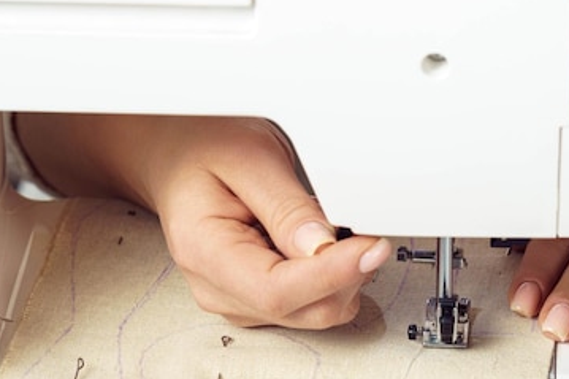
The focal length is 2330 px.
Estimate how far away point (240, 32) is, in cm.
86.1
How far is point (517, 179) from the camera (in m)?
0.87
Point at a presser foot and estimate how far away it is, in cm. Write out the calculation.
Pixel: (444, 302)
Endpoints: (438, 240), (446, 346)
Span in pixels = sqrt((446 - 438)^2 + (346 - 240)^2) = 106 px
Actual span: about 4.3 cm
Depth = focal length * actual span / span in pixels = 2330 * 4.3 / 106 = 94.5 cm
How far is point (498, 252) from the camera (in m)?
1.01
